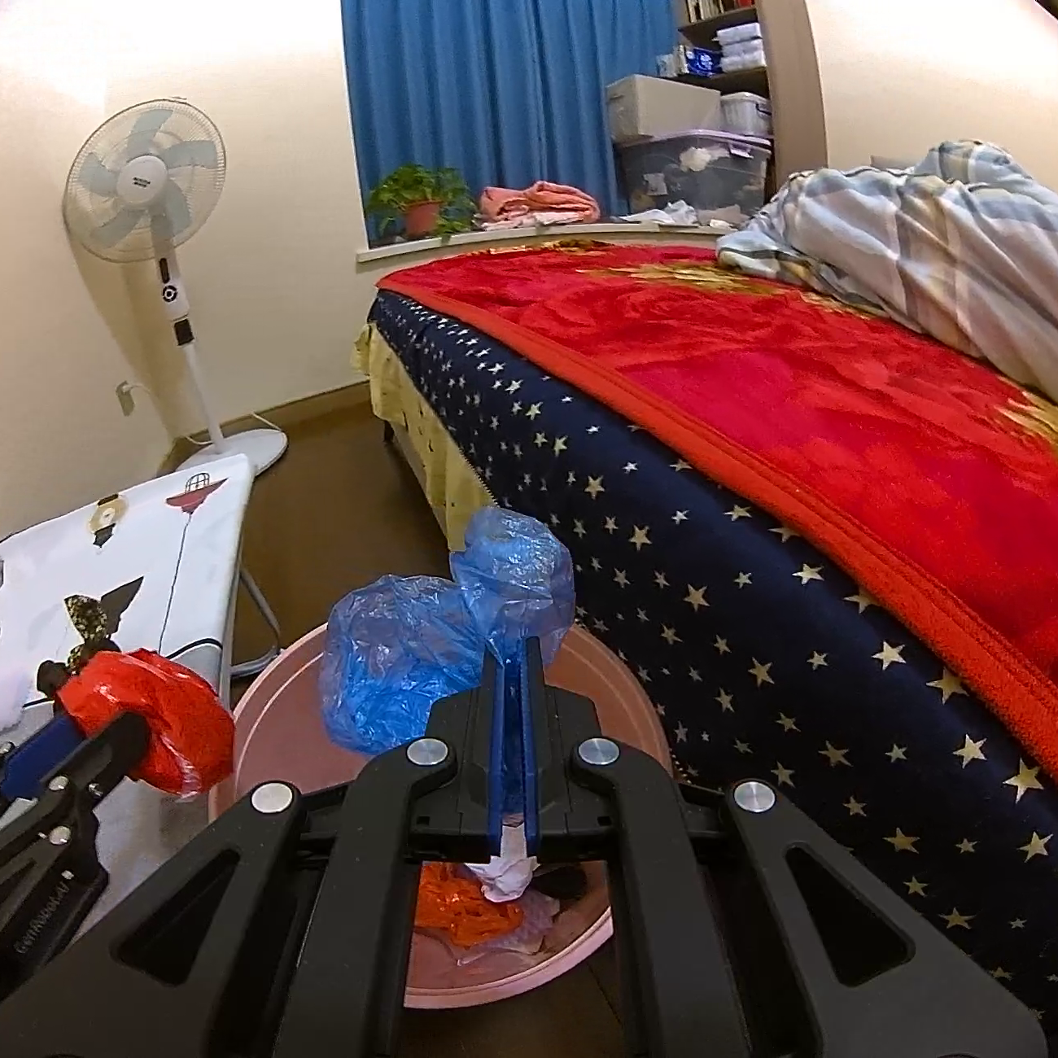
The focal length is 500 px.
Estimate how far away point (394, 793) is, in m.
0.067
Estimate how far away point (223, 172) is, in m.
0.842
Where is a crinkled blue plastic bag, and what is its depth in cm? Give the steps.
Pixel: (512, 570)
Edges: (457, 583), (573, 587)
Apparent span = sqrt((573 - 457)^2 + (587 - 583)^2) = 116 px
Real span: about 3.1 cm
Depth = focal length * real span / apparent span = 500 * 3.1 / 116 = 13.4 cm
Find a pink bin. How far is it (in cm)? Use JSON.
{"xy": [281, 740], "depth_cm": 27.7}
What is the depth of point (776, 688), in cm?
14.5
